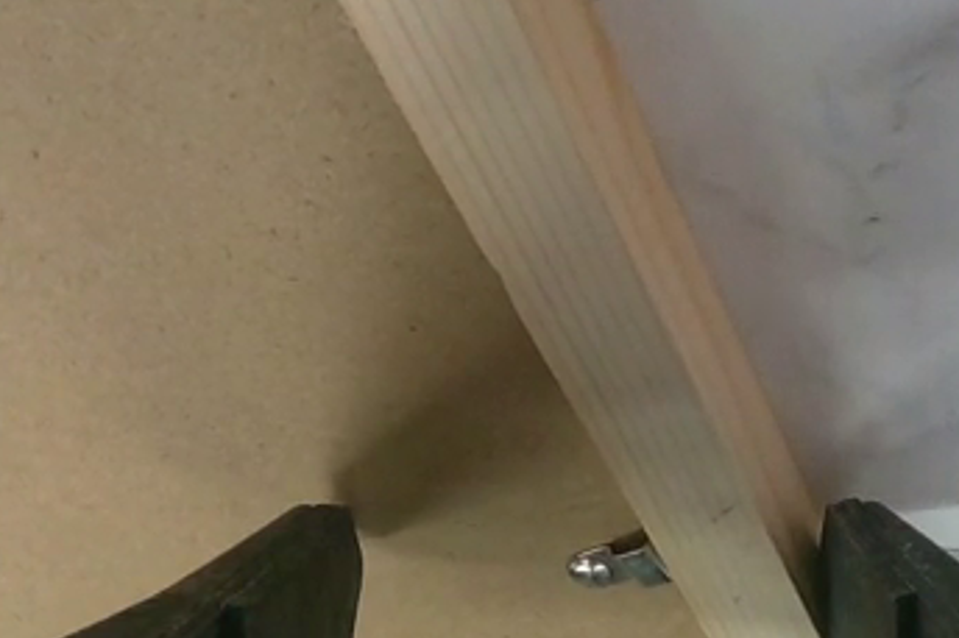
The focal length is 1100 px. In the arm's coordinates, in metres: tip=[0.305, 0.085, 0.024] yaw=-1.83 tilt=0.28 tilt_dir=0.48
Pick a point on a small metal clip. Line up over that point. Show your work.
Small metal clip: pixel (625, 558)
Spot straight below the gripper: (595, 489)
Offset right in the picture ≈ 0.005 m
Offset up in the picture ≈ -0.013 m
Picture right, in the arm's axes = (cos(yaw), sin(yaw)) = (cos(-1.83), sin(-1.83)) = (-0.256, -0.967)
Picture up, in the arm's axes = (-sin(yaw), cos(yaw)) = (0.967, -0.256)
Move = offset right × picture right + offset up × picture up = 0.005 × (-0.256, -0.967) + (-0.013) × (0.967, -0.256) = (-0.014, -0.002) m
Goal = tip + move = (0.305, 0.085) + (-0.014, -0.002) = (0.291, 0.083) m
Distance to move = √((-0.014)² + (-0.002)²) = 0.014 m
Already lined up (within 0.02 m)? 0.014 < 0.02, so yes
